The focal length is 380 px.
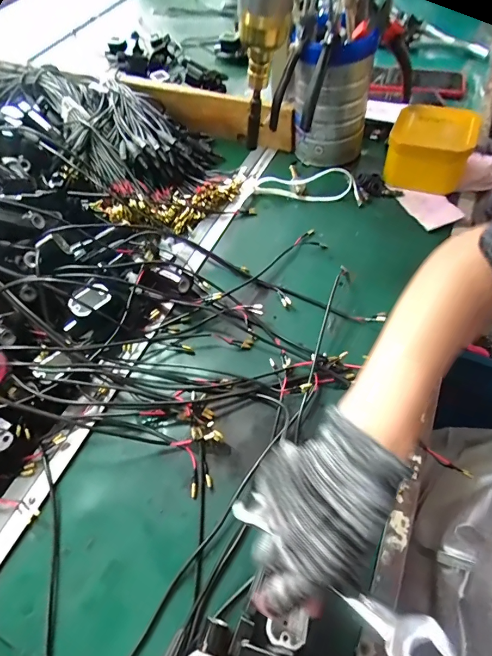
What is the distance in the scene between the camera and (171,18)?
95.7cm

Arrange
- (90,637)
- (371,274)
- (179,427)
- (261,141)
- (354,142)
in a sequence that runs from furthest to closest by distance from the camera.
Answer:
(261,141), (354,142), (371,274), (179,427), (90,637)

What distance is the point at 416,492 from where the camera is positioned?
0.318m

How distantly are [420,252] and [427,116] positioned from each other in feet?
0.734

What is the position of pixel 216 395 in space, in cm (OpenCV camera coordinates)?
(-2.9, 6.6, 36.8)

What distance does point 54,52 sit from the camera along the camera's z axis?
3.079 feet

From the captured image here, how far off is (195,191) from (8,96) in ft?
1.054

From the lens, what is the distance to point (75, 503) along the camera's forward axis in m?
0.325

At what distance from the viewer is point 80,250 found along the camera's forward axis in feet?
1.465

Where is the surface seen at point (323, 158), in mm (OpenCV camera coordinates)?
(113, -247, 552)

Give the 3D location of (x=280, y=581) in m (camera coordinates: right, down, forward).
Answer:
(0.020, 0.146, 0.217)

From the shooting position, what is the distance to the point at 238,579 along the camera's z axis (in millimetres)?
291

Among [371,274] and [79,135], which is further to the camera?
[79,135]

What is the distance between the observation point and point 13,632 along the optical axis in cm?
27.7

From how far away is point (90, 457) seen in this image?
13.65 inches

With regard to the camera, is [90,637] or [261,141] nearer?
[90,637]

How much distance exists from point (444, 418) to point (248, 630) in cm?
52.0

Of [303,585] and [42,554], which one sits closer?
[303,585]

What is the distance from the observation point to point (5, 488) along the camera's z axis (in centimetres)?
33.1

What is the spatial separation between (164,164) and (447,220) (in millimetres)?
378

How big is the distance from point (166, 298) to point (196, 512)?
21.0 centimetres

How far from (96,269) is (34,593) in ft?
0.941

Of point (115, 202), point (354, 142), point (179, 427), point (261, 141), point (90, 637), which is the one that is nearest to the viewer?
point (90, 637)
